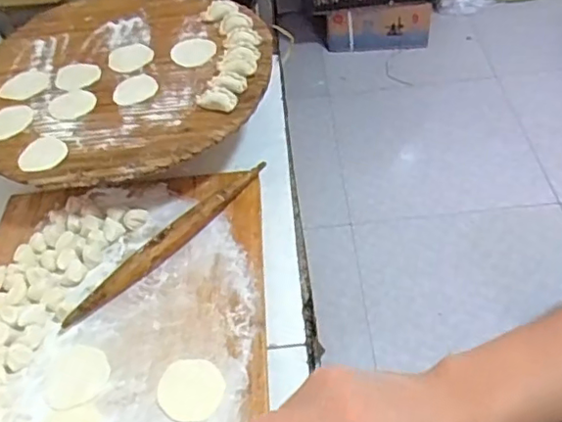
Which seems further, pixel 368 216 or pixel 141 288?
pixel 368 216

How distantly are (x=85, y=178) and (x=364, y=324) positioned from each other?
0.947m

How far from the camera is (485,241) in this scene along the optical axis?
1.640 metres

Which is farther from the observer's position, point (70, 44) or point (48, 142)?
point (70, 44)

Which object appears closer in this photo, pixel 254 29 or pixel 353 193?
pixel 254 29

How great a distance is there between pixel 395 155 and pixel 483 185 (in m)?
0.309

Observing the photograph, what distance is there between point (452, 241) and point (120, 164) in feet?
3.718

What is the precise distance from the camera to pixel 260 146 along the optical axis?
3.073 feet

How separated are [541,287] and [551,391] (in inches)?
51.60

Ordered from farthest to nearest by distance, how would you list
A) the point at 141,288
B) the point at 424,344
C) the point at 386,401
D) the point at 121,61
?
the point at 424,344 → the point at 121,61 → the point at 141,288 → the point at 386,401

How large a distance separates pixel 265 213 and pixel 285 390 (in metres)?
0.247

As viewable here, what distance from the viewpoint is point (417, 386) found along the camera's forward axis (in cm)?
29.9

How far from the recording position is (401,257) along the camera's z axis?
1642mm

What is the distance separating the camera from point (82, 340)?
71.2 cm

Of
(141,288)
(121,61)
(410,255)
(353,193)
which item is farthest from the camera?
(353,193)

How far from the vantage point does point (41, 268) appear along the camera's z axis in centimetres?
77.4

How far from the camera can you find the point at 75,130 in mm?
825

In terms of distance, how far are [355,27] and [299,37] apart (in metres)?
0.267

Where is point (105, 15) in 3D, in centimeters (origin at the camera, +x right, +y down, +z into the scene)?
(-31.8, -35.5, 106.1)

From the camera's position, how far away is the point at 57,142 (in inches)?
31.86

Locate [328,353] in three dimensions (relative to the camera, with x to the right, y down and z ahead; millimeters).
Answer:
(115, 345, 1448)

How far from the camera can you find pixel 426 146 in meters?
1.906

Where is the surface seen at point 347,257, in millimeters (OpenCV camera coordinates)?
(185, 128, 1657)
